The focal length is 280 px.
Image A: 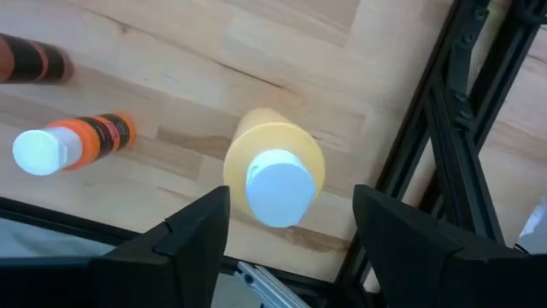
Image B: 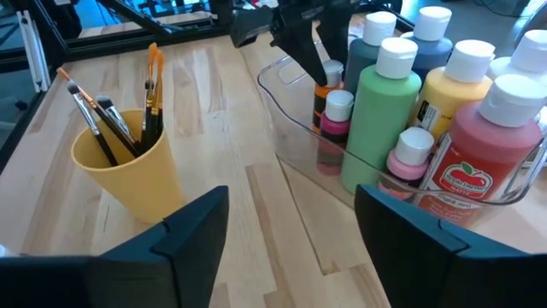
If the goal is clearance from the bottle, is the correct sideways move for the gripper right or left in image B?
left
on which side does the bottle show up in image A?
left
